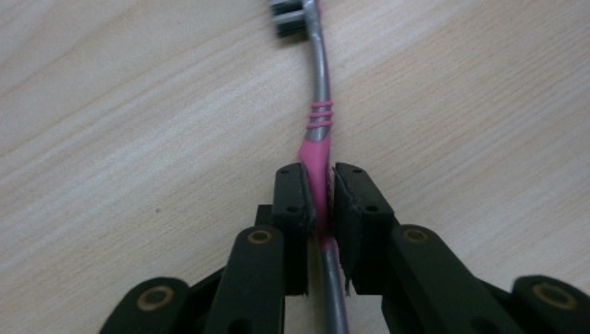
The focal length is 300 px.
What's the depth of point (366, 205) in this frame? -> 2.9 inches
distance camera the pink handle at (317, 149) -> 3.7 inches
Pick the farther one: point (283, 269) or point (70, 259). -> Point (70, 259)
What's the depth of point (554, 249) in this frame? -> 4.7 inches
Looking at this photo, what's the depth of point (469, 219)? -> 4.6 inches
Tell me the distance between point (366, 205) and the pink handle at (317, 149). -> 1.0 inches
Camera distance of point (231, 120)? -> 4.5 inches
